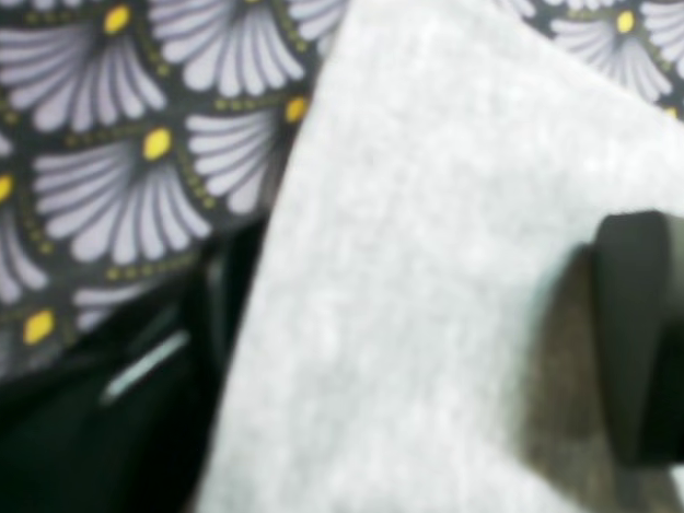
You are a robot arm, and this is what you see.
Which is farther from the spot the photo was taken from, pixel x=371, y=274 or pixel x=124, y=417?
pixel x=371, y=274
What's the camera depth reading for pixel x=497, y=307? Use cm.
approximately 9.6 cm
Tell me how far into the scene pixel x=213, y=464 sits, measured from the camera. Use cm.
approximately 8.1 cm
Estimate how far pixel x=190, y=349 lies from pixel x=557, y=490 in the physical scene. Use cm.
approximately 5.9 cm
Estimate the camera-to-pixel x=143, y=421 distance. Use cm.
approximately 7.3 cm
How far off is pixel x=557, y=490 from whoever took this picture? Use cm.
approximately 8.9 cm
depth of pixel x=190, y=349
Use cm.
approximately 8.0 cm
